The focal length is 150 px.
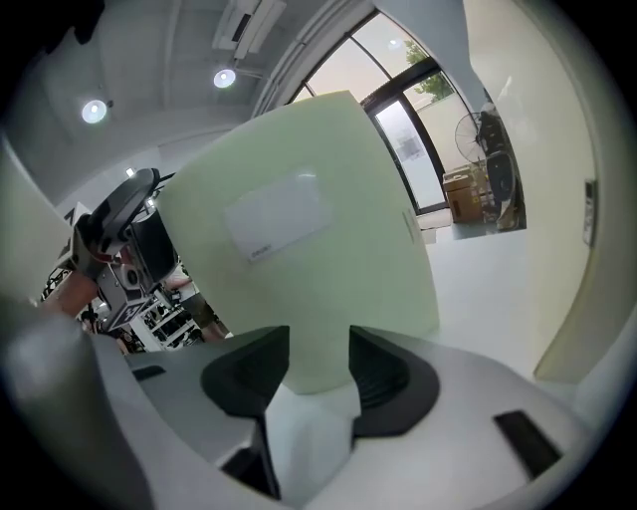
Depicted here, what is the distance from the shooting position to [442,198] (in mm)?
2327

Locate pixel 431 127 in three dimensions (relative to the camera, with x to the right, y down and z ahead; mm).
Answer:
(2004, -2172, 1828)

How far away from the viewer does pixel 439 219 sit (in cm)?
212.3

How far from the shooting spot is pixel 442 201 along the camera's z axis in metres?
2.35

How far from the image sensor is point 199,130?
2.88 meters

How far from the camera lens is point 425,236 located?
1917mm

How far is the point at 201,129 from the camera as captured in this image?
9.513 feet

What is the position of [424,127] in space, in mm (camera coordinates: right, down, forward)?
(1897, -2209, 1887)

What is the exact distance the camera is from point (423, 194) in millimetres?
2556

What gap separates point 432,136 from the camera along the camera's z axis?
190.2cm

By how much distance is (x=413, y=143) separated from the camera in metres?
2.19
